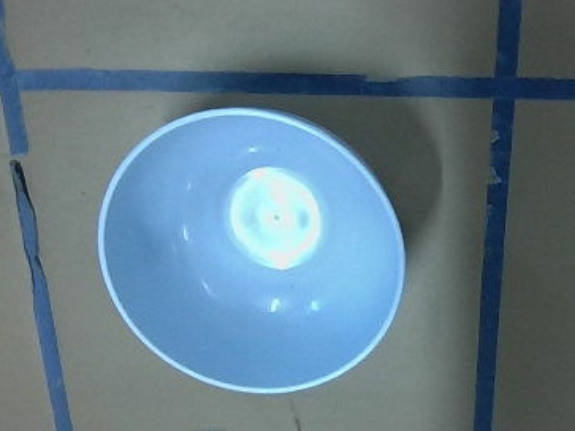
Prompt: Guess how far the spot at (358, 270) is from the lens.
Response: 36.1 cm.

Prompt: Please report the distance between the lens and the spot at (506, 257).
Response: 36.4 cm.

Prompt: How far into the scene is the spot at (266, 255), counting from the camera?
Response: 38.5 cm.

